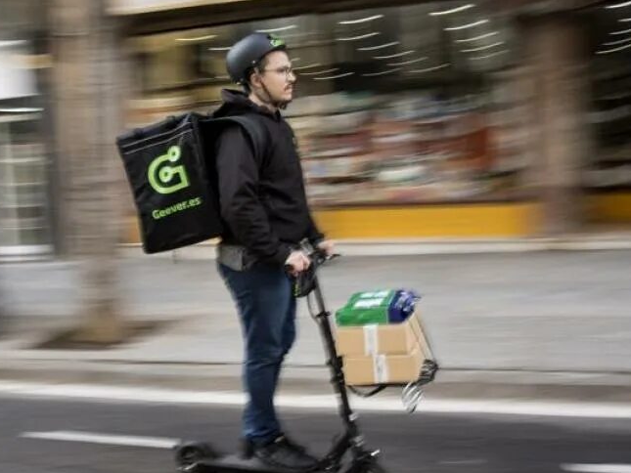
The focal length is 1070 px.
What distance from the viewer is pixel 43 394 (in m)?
7.46

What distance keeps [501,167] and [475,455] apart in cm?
807

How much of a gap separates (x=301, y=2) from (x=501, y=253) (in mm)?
4104

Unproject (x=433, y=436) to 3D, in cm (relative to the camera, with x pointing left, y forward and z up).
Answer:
(-64, 585, -109)

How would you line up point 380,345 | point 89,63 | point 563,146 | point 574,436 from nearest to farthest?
point 380,345 → point 574,436 → point 89,63 → point 563,146

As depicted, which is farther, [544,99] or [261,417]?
[544,99]

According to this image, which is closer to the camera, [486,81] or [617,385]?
[617,385]

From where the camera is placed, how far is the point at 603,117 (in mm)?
13754

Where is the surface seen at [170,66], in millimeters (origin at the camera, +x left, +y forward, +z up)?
(1991, 14713, 2332)

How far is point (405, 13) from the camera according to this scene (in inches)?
533

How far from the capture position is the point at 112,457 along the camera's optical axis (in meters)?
5.65

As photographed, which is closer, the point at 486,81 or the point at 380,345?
the point at 380,345

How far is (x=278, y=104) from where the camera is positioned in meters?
4.74

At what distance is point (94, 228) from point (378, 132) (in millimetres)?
5945

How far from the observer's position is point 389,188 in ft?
45.7

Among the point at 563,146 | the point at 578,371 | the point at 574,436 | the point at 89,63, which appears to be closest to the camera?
the point at 574,436

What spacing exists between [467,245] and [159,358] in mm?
5691

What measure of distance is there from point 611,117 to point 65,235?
787cm

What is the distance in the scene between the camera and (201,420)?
21.2 feet

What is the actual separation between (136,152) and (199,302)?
20.1 ft

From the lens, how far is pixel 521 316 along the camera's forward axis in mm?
8848

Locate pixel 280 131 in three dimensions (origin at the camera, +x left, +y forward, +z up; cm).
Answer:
(16, 473, 46)

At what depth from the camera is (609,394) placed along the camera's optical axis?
6.56 meters
